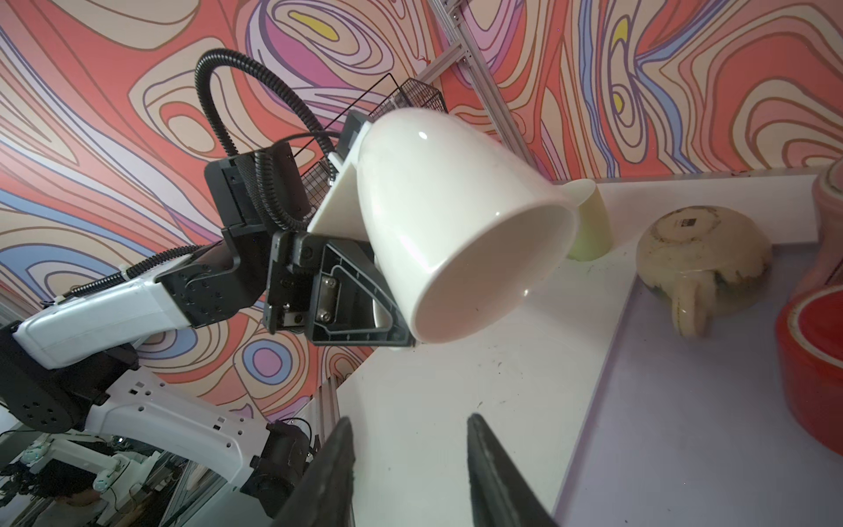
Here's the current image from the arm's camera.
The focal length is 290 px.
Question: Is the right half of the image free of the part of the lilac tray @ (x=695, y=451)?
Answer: no

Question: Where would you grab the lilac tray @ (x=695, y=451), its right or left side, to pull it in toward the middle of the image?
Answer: left

